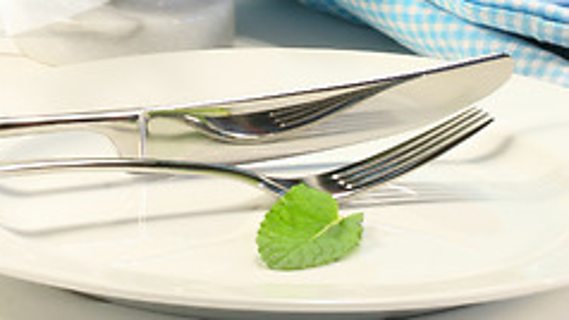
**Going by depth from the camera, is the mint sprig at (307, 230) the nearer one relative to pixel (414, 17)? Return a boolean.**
True

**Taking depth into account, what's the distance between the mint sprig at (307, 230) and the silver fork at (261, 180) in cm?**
Straight line: 2.7 centimetres.

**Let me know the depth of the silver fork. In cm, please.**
74.3 centimetres or so.

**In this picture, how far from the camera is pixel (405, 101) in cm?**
I'd say 78.1 centimetres.

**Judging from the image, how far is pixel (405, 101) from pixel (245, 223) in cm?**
It comes to 6.9 centimetres.

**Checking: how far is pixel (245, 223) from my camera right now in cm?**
Roughly 74.2 centimetres from the viewpoint.

